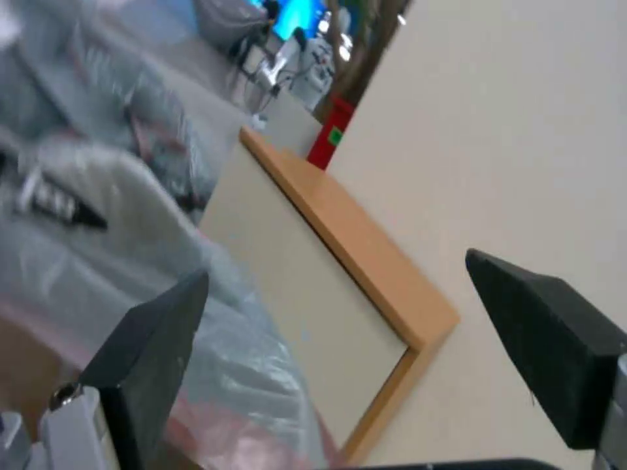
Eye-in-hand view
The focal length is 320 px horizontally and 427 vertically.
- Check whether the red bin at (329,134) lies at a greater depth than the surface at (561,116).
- yes
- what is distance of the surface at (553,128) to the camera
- ~60.4 cm
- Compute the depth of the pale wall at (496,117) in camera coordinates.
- ~65.7 cm
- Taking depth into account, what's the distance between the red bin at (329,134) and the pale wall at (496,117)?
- ~50.9 cm
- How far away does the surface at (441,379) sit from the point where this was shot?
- ~68.5 cm
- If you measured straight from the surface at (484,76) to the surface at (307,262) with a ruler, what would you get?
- ~51.0 cm
